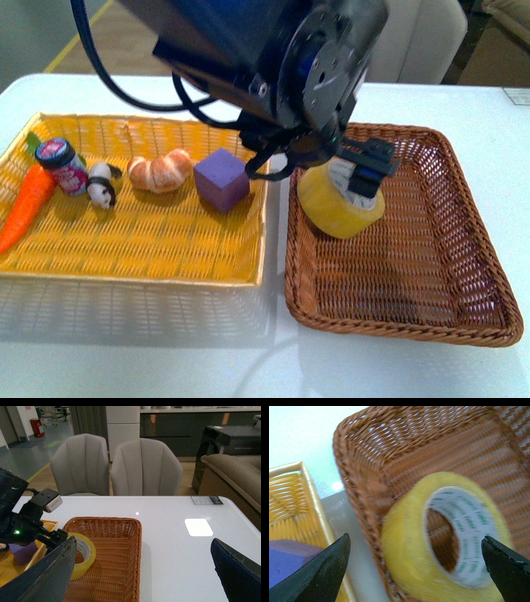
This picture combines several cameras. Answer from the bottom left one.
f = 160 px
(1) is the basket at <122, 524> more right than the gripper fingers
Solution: no
